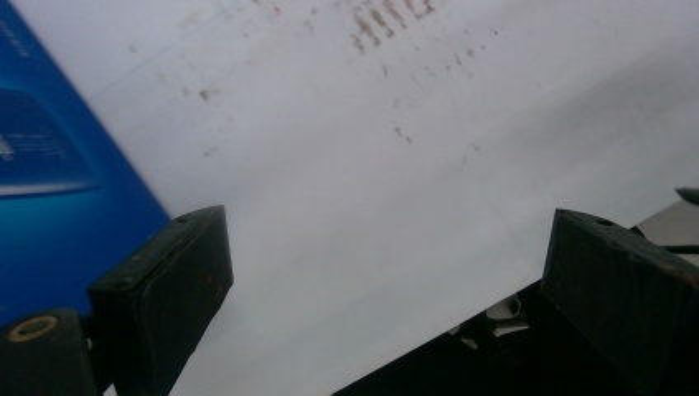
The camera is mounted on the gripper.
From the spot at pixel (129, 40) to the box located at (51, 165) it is 12.1 centimeters.
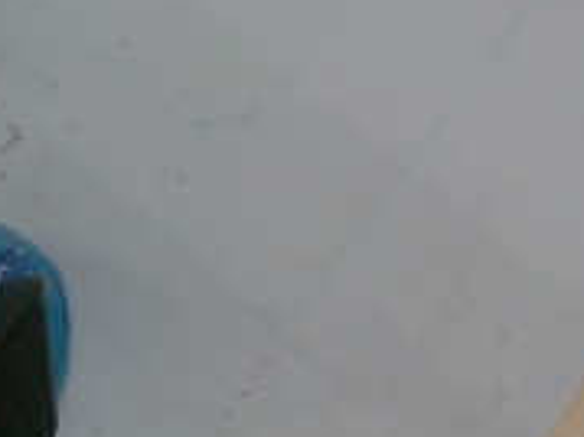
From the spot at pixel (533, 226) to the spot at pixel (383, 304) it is 7.8 centimeters.
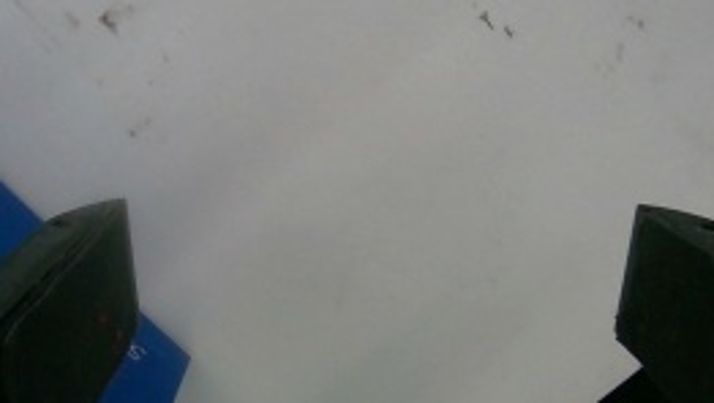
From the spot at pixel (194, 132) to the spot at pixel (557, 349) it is 20.4 centimeters.
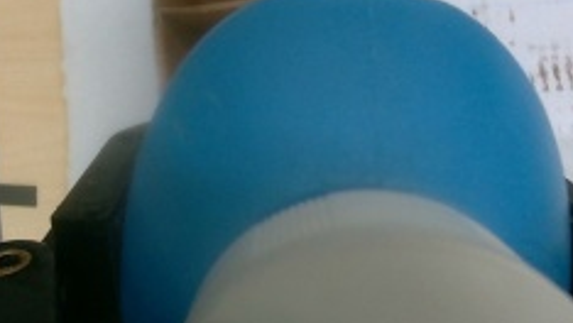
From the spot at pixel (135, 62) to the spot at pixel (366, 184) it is 44.1 centimeters.
